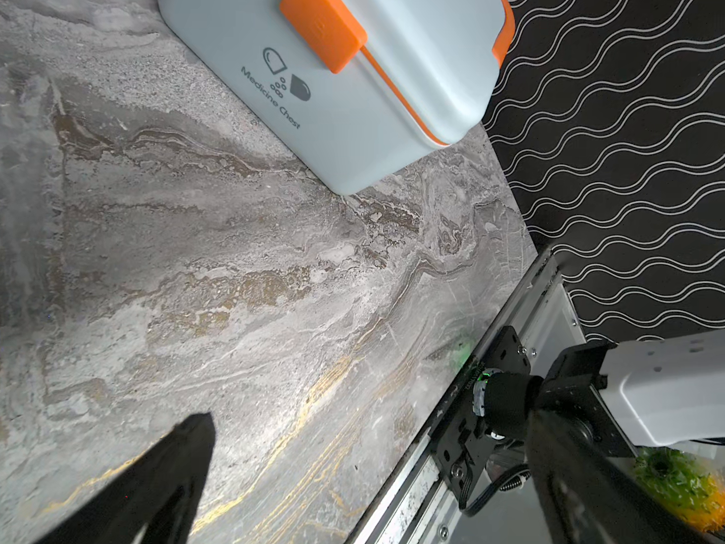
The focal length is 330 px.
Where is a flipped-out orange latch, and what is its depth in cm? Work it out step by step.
Pixel: (316, 12)
Opposite edges: (299, 34), (342, 1)
Span in the image = √((342 − 299)² + (34 − 1)²) = 54 px
Physical span ≈ 3.1 cm
Distance from the camera = focal length × physical span / span in the image = 330 × 3.1 / 54 = 18.9 cm
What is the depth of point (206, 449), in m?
0.095
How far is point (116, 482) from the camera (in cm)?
6.9
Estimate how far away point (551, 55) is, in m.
0.464
